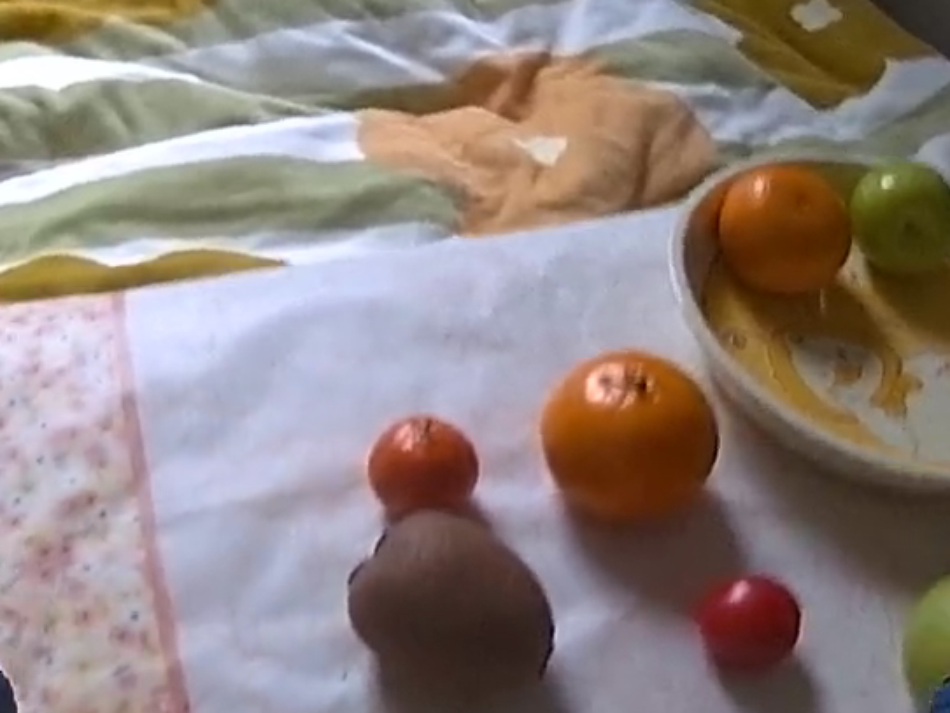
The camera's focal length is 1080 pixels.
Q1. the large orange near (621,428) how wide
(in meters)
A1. ~0.058 m

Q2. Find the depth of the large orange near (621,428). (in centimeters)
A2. ~34.9 cm

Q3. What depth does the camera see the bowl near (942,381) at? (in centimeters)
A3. ~43.2 cm

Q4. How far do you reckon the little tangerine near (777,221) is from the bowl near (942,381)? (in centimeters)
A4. ~10.0 cm

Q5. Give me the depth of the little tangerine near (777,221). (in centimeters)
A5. ~43.3 cm

